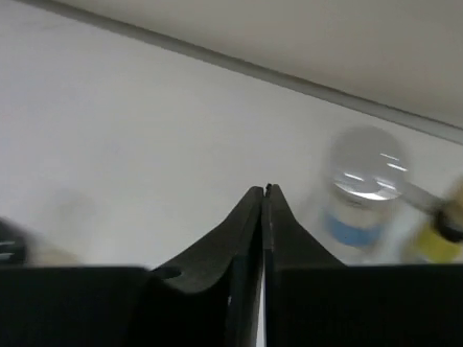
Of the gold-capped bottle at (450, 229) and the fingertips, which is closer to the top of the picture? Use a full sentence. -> The fingertips are closer to the top edge than the gold-capped bottle at (450, 229).
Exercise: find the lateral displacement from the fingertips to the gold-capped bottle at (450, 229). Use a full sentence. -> Centering the tool tip on the gold-capped bottle at (450, 229) calls for a sideways translation of 5.0 in to the right.
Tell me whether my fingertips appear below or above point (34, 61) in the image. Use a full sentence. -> The fingertips appear below point (34, 61) in the image.
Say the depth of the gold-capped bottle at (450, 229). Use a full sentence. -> The image puts the gold-capped bottle at (450, 229) at a depth of 11.5 in.
